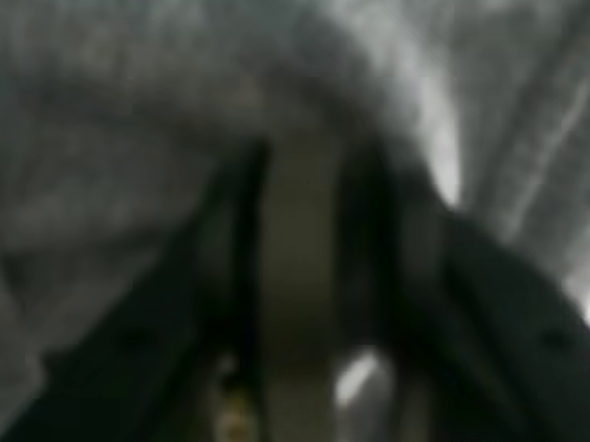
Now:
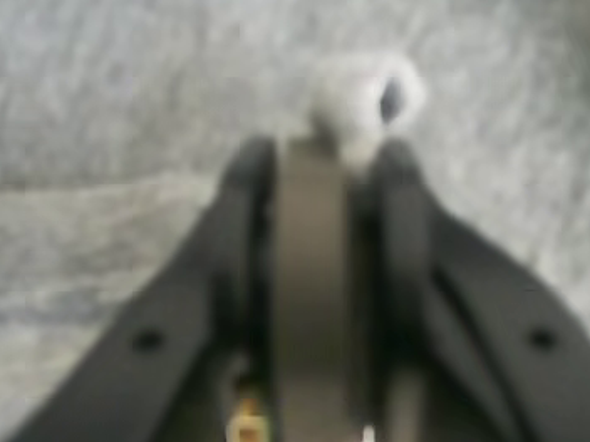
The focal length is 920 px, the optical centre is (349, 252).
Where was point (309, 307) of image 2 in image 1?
moved
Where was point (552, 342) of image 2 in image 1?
on the gripper
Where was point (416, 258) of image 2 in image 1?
on the gripper
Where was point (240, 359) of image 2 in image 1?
on the gripper
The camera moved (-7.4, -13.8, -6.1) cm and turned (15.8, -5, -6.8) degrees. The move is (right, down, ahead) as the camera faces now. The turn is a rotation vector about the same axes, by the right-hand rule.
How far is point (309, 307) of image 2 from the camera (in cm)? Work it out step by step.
In image 1: it moved, so can't triangulate
Depth by eye ≈ 9.4 cm
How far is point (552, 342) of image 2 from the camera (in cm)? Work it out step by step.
In image 1: it moves with the camera, so can't triangulate
Depth by eye ≈ 8.3 cm
